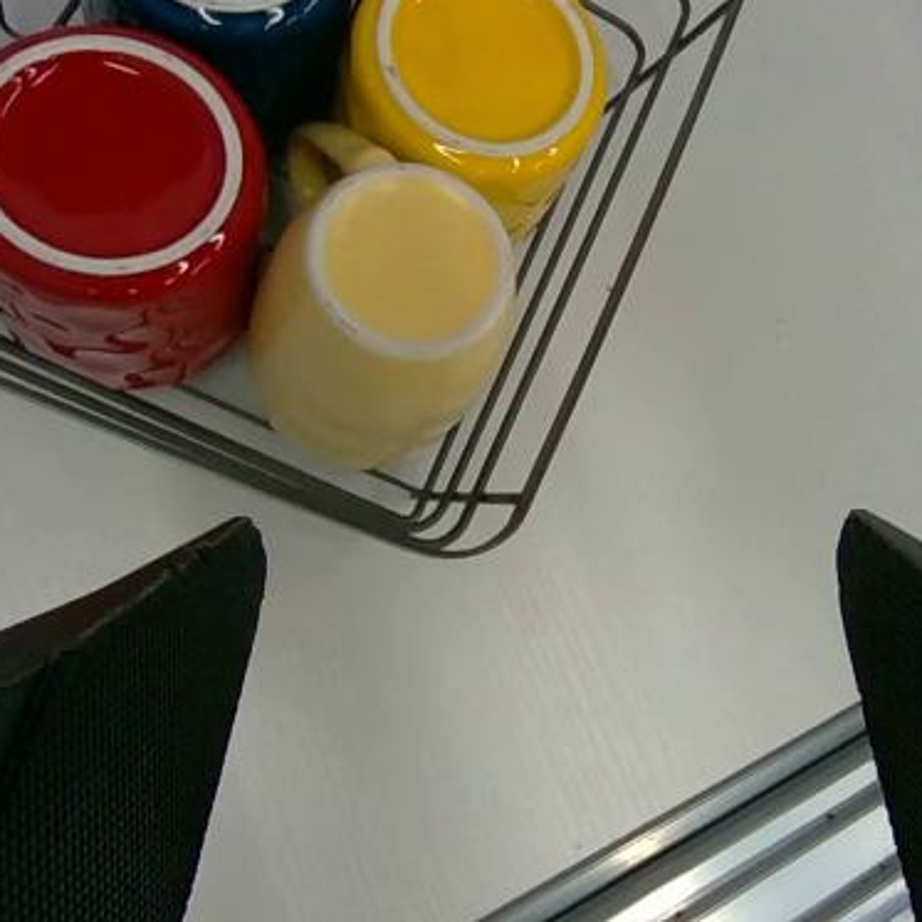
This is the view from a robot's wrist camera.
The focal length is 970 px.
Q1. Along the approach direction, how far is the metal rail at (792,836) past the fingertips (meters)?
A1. Roughly 0.038m ahead of the tips.

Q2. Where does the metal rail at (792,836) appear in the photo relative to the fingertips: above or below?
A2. The metal rail at (792,836) appears below the fingertips in the photo.

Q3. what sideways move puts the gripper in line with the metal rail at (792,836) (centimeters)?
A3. Best guess: 10.0cm right.

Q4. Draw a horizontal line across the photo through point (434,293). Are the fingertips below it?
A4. Yes.

